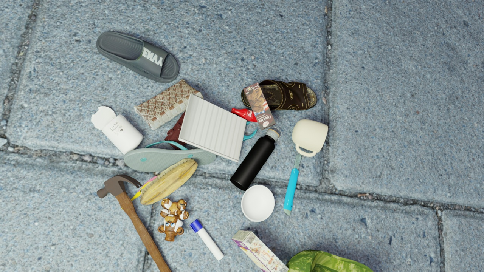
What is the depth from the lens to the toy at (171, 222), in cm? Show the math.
Opposite edges: (169, 198), (169, 241)
True size across the view: about 12.2 cm
Apparent size = 241 - 198 = 43 px
Focal length: about 350 px
Depth = focal length * true size / apparent size = 350 * 12.2 / 43 = 99.3 cm
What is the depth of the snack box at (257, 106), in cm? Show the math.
Opposite edges: (250, 85), (268, 127)
True size across the view: about 14.4 cm
Apparent size = sqrt((268 - 250)^2 + (127 - 85)^2) = 46 px
Depth = focal length * true size / apparent size = 350 * 14.4 / 46 = 109.6 cm
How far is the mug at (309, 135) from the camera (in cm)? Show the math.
Opposite edges: (309, 119), (309, 156)
True size across the view: about 12.2 cm
Apparent size = 156 - 119 = 37 px
Depth = focal length * true size / apparent size = 350 * 12.2 / 37 = 115.4 cm
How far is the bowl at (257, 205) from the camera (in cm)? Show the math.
Opposite edges: (257, 184), (257, 222)
True size across the view: about 11.5 cm
Apparent size = 222 - 184 = 38 px
Depth = focal length * true size / apparent size = 350 * 11.5 / 38 = 105.9 cm
